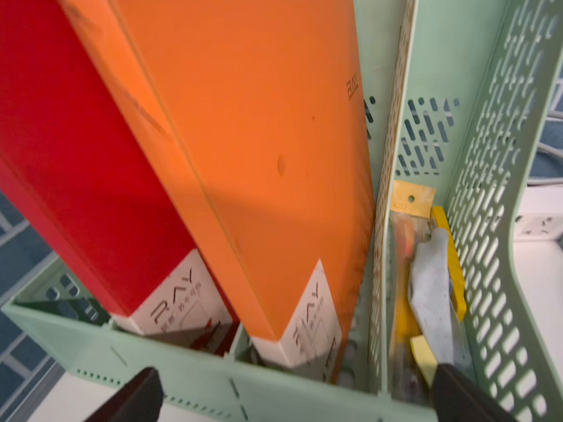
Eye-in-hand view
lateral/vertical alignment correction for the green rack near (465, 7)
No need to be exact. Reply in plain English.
143 mm right and 122 mm up should do it.
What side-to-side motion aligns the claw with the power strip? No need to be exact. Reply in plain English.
Around 260 mm right.
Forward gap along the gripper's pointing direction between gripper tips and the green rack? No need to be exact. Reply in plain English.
225 mm along the approach axis.
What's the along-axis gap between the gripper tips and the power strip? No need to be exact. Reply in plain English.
194 mm forward.
